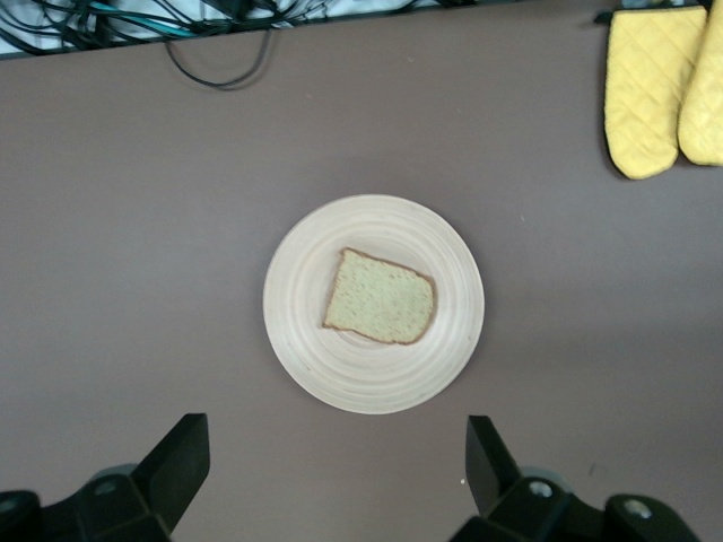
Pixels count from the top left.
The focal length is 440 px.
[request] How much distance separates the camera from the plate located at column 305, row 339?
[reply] 63.3cm
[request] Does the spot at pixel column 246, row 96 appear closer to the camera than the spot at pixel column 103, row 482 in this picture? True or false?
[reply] false
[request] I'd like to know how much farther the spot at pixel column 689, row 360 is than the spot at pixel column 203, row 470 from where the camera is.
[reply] 47.8cm
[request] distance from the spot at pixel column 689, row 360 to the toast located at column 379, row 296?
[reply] 45.7cm
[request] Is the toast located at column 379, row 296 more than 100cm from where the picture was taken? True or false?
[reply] false
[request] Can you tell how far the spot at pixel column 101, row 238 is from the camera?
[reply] 65.3cm
